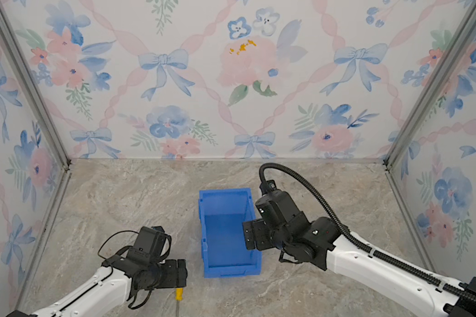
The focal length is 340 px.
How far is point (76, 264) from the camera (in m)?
0.974
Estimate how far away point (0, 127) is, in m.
0.898
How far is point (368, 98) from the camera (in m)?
1.063
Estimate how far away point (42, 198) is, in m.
1.125
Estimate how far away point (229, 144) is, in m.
1.208
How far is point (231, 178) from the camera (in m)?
1.184
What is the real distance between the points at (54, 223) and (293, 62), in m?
0.870
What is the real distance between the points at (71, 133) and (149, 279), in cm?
71.3
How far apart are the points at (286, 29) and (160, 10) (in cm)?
33.3
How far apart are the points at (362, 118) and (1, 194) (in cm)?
110.3
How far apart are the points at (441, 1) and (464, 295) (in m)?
0.775
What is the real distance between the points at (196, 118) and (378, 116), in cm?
59.7
